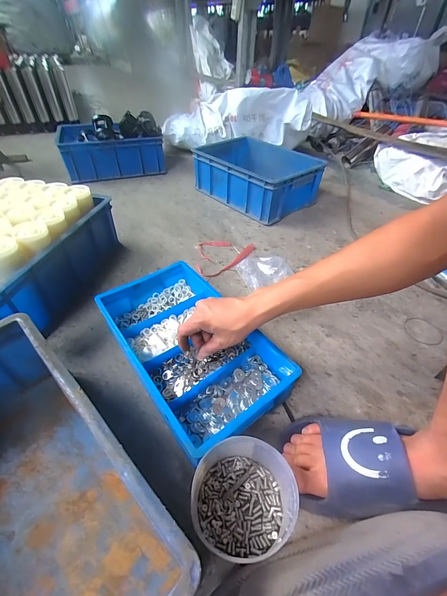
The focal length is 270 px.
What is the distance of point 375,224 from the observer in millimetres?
938

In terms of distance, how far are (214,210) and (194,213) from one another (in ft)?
0.229

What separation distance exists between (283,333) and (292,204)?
1.768ft

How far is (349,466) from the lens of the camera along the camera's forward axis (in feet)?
1.112

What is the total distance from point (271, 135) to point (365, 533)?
1.453 m

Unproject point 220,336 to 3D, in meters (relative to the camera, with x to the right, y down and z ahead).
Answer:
(-0.005, 0.056, 0.403)

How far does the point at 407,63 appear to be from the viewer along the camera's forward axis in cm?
142.4

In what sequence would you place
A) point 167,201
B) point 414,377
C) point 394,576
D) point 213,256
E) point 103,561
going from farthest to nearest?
1. point 167,201
2. point 213,256
3. point 414,377
4. point 103,561
5. point 394,576

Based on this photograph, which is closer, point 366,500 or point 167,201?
point 366,500

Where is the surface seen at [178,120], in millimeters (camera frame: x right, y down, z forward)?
(-221, -869, 1340)

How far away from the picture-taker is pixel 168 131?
1.358 meters

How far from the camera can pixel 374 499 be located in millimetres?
336

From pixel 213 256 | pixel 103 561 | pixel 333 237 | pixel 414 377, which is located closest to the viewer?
pixel 103 561

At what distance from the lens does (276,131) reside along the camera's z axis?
1306 mm

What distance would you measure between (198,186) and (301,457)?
3.229ft

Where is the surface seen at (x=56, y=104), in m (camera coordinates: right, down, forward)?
(-0.997, -1.155, 1.636)

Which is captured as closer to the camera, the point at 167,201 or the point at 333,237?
the point at 333,237

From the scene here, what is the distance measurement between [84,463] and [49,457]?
52mm

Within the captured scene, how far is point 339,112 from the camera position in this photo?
150.5cm

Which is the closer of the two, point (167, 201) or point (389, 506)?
point (389, 506)

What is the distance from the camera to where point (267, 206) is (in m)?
0.859

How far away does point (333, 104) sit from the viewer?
149.9 centimetres

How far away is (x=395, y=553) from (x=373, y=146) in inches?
58.96
